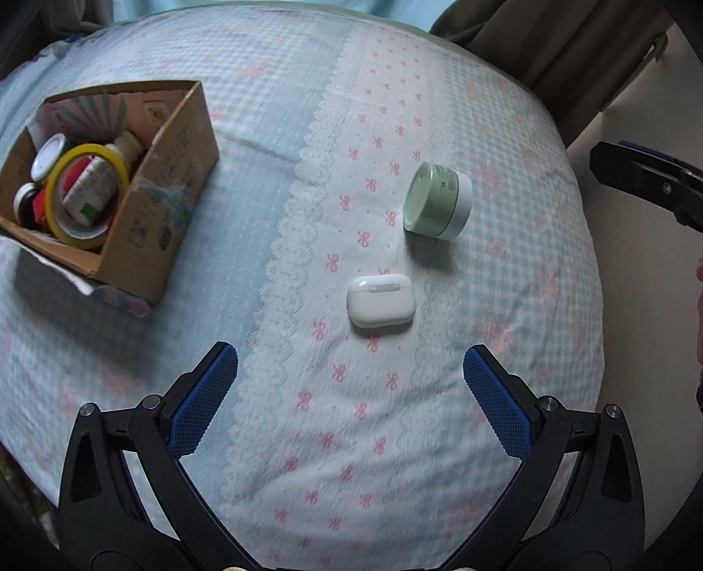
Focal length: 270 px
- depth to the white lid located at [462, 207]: 0.214m
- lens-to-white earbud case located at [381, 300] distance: 0.222m
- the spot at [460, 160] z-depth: 0.300m
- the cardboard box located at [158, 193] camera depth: 0.152m
